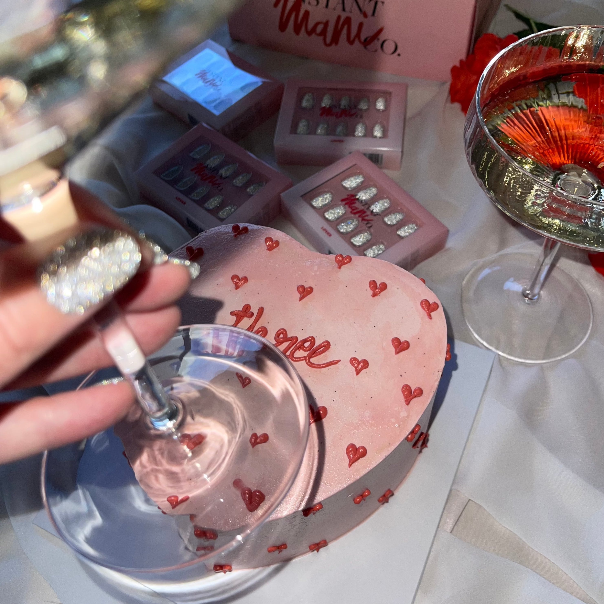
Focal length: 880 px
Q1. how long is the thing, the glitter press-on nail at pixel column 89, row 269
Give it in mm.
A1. 20

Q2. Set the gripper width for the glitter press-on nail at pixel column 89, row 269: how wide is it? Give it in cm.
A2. 1.3

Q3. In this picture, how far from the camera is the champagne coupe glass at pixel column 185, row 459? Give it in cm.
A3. 23.0

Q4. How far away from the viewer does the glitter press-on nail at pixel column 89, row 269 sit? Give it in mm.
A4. 165

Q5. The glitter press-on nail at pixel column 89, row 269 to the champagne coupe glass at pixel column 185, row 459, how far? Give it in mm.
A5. 81

